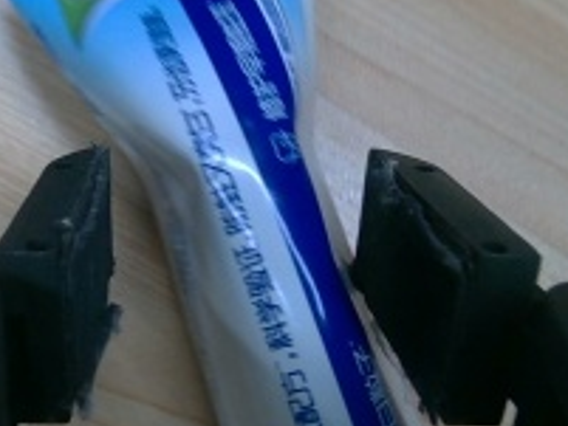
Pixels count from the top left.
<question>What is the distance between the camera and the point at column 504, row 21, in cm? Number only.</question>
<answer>14.7</answer>
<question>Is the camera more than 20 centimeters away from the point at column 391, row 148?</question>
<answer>nope</answer>
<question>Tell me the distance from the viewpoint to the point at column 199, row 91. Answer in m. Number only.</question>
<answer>0.088</answer>
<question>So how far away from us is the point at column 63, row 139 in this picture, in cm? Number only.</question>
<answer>11.5</answer>
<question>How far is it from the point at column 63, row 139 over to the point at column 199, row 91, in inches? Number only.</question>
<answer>1.6</answer>
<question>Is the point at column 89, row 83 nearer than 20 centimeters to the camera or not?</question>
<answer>yep</answer>
